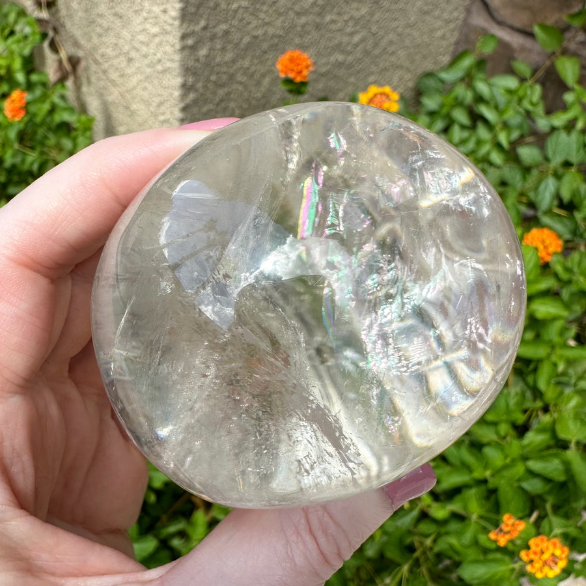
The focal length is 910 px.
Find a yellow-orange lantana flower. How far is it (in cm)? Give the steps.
Location: (545, 557)
Opposite edges: (520, 557), (567, 556)
Apparent size = sqrt((567 - 520)^2 + (557 - 556)^2) = 47 px
Actual size ≈ 2.5 cm
Depth = focal length * actual size / apparent size = 910 * 2.5 / 47 = 48.4 cm
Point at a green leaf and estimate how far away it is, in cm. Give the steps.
Location: (547, 308)
Opposite edges: (527, 306), (567, 310)
Apparent size = sqrt((567 - 527)^2 + (310 - 306)^2) = 40 px
Actual size ≈ 2.4 cm
Depth = focal length * actual size / apparent size = 910 * 2.4 / 40 = 54.6 cm
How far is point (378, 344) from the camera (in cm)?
35.7
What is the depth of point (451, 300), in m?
0.361
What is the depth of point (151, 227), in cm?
37.1
